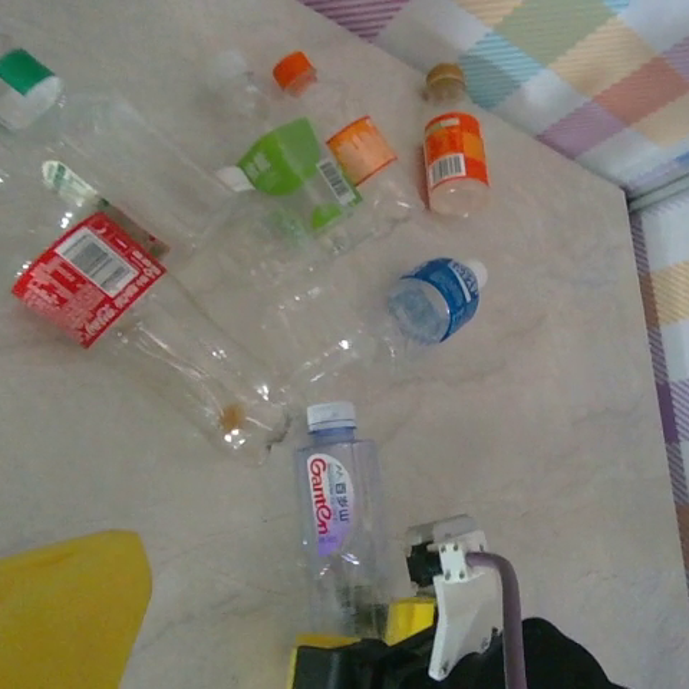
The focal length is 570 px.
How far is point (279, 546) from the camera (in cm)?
37.5
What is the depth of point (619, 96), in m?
0.672
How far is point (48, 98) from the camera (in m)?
0.303
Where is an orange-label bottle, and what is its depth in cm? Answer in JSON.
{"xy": [454, 144], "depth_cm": 51.9}
